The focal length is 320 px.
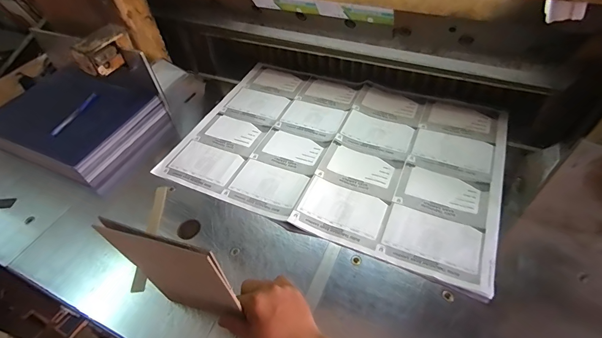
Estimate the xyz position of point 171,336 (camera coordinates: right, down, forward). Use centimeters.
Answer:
(-18.5, 23.9, 46.0)

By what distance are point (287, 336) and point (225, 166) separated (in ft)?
1.235

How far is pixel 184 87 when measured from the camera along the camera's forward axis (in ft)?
2.674

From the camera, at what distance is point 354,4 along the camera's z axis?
0.528 m

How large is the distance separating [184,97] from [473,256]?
72.0 centimetres

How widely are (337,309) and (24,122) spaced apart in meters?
0.835

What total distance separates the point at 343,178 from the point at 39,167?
2.163 ft

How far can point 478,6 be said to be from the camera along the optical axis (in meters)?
0.449

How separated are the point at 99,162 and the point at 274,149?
14.00 inches

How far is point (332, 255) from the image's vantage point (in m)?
0.522

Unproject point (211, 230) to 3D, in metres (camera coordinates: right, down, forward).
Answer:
(-0.157, 0.108, 0.567)

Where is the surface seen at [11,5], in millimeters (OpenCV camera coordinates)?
(-1210, -684, 1352)

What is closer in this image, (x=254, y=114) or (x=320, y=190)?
(x=320, y=190)

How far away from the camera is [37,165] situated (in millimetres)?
716

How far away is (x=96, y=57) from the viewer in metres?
0.654

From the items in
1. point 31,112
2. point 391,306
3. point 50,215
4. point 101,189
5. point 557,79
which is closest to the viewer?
point 391,306

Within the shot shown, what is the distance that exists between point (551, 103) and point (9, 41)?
1.652 m

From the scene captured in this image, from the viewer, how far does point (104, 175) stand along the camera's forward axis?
677 mm

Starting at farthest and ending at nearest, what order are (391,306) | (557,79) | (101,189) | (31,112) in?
(31,112) > (101,189) > (557,79) > (391,306)

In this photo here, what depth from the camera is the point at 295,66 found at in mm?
854

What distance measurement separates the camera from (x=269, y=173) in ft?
2.130

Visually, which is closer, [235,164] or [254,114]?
[235,164]

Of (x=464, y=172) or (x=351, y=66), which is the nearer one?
(x=464, y=172)
